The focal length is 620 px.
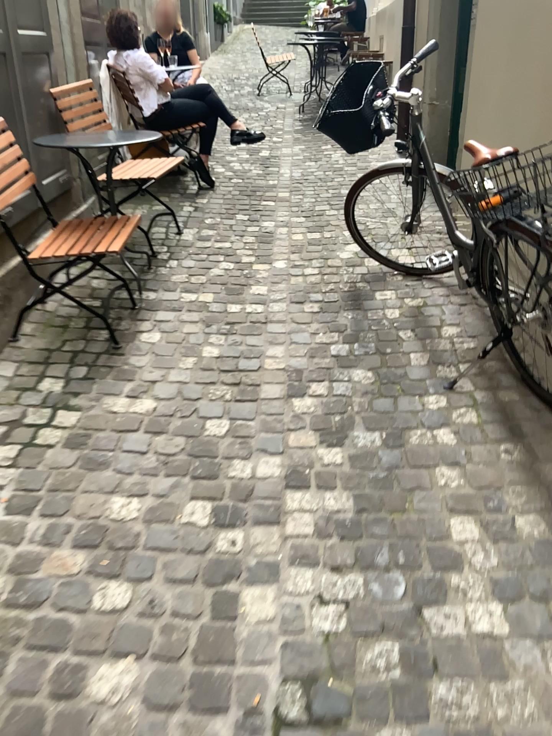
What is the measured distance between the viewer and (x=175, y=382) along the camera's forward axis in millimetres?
2510

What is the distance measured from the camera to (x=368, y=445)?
7.09 feet

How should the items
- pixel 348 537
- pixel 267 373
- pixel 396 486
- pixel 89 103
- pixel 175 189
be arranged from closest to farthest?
pixel 348 537, pixel 396 486, pixel 267 373, pixel 89 103, pixel 175 189

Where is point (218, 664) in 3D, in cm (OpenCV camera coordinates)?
(-14, 73, 149)

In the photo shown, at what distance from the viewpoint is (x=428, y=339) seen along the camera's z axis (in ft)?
8.97

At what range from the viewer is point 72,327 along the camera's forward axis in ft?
9.32

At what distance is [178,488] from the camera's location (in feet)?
6.53

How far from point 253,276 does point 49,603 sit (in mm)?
2147

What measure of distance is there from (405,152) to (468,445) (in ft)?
4.45

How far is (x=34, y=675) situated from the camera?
1.45 meters

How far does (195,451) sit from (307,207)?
269 centimetres

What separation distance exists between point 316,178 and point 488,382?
303cm

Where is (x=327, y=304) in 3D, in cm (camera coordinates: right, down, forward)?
(26, -28, 308)

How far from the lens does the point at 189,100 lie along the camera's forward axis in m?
4.56

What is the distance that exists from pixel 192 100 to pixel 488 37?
225cm

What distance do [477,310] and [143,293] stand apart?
1656 mm

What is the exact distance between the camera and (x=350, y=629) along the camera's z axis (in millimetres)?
1550

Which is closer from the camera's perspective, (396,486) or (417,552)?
(417,552)

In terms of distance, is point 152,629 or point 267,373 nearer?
point 152,629

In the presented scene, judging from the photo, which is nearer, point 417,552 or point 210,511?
point 417,552

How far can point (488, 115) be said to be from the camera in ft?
10.1

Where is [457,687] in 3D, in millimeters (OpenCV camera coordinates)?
(415, 745, 1404)

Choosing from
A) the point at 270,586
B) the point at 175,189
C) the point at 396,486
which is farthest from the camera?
the point at 175,189
